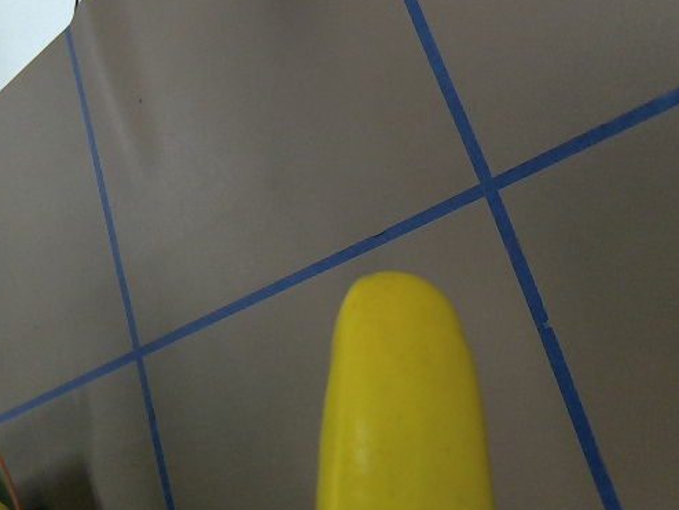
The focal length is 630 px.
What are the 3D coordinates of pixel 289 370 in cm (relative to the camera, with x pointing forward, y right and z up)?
(54.5, -4.3, -9.8)

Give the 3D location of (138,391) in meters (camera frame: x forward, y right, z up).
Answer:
(0.652, -0.205, -0.138)

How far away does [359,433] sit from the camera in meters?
0.138

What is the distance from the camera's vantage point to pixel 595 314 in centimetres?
41.0

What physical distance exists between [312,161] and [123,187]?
24.9cm

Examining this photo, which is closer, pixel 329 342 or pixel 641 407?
pixel 641 407

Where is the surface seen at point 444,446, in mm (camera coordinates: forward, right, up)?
(132, 22, -39)

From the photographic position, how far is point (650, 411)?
391 mm

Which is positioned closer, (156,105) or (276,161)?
(276,161)

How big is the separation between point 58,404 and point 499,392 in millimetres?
518

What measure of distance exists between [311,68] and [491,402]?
31.0cm

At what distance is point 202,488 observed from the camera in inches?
23.50

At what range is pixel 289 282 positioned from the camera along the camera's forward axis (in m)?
0.548

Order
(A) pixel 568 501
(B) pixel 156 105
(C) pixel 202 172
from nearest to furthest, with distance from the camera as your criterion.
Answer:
(A) pixel 568 501 < (C) pixel 202 172 < (B) pixel 156 105

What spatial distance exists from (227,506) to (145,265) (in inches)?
9.73

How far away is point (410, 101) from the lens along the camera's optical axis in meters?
0.488

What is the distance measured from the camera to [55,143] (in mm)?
747

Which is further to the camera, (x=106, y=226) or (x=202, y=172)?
(x=106, y=226)

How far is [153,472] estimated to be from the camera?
635 millimetres

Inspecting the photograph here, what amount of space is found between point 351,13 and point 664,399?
36.9 centimetres

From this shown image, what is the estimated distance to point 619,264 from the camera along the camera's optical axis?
40.3 cm

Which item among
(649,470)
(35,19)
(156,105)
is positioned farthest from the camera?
(35,19)

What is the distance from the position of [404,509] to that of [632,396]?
321 millimetres
